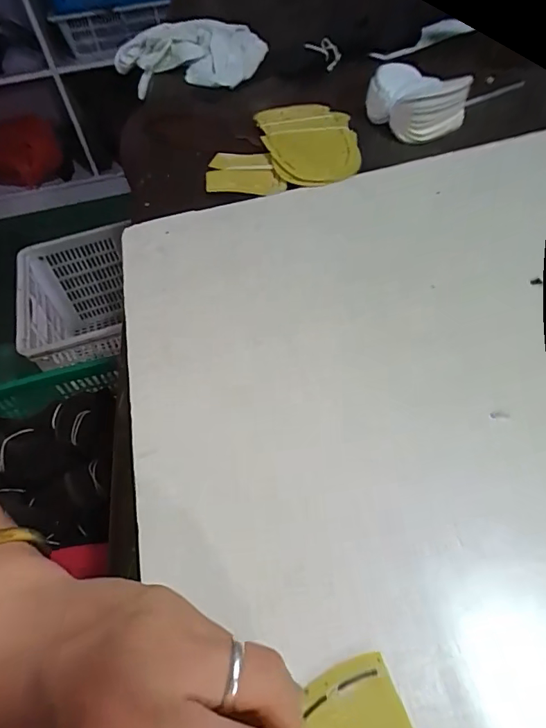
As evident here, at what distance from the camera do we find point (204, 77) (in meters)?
0.722

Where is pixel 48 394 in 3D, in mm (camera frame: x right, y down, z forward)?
(-499, 67, 972)

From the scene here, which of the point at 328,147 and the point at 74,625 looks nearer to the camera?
the point at 74,625

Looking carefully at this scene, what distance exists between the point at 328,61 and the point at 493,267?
0.430 m

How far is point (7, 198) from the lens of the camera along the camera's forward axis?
2.011m

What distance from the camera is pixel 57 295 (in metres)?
1.361

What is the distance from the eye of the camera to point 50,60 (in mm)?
1738

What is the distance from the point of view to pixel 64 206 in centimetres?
199.2

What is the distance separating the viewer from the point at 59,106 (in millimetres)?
1820

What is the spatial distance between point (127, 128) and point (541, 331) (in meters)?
0.608

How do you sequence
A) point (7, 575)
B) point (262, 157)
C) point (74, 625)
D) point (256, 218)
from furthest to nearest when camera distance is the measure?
point (262, 157), point (256, 218), point (7, 575), point (74, 625)

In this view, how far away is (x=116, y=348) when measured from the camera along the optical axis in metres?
1.033

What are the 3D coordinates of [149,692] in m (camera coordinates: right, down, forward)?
(-0.039, 0.102, 0.137)

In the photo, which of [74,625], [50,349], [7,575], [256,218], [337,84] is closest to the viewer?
[74,625]

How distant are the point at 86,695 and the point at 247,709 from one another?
0.175 feet

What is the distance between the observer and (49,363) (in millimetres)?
1016

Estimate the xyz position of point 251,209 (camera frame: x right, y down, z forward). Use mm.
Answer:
(-21, -154, 438)

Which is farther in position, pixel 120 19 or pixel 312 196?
pixel 120 19

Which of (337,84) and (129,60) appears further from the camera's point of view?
(129,60)

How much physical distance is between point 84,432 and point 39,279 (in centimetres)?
66.8

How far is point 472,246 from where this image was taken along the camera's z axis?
1.632 feet

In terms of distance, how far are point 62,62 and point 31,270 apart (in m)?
1.036

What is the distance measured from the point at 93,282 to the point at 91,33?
3.653ft
